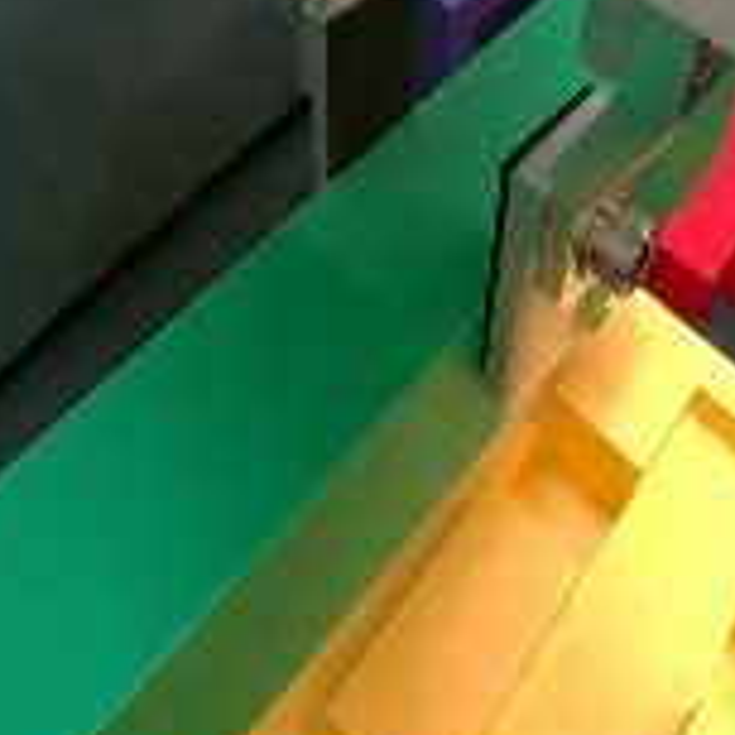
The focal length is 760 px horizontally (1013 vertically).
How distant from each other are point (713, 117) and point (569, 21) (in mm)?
37

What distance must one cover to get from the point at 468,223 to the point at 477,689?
0.333ft

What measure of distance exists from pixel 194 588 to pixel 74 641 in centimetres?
1.6

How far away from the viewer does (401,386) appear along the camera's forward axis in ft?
0.40

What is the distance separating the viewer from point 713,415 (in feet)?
0.78

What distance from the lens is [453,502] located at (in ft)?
0.75

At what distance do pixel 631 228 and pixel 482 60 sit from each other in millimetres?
69

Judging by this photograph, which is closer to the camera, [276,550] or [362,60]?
[276,550]

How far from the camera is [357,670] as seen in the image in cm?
19.8

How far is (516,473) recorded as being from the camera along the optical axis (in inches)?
9.66

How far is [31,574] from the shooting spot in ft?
0.34

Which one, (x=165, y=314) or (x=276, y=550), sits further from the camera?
(x=165, y=314)

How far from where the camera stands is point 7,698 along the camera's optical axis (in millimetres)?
96

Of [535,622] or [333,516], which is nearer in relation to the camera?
[333,516]

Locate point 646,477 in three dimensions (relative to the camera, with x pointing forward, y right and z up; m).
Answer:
(0.232, 0.088, -0.026)

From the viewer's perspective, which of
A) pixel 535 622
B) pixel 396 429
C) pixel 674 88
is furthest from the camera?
pixel 535 622

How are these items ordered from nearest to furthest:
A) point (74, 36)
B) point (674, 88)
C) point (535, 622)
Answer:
point (674, 88) < point (535, 622) < point (74, 36)

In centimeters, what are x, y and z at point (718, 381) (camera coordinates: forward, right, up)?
(23.9, 11.3, -0.3)

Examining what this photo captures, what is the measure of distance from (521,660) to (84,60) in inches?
9.68

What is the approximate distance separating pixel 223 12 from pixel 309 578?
271 mm

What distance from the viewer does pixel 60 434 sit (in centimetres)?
11.6

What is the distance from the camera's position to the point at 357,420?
0.389 feet

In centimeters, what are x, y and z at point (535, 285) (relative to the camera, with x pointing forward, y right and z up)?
(11.7, 2.6, 0.9)
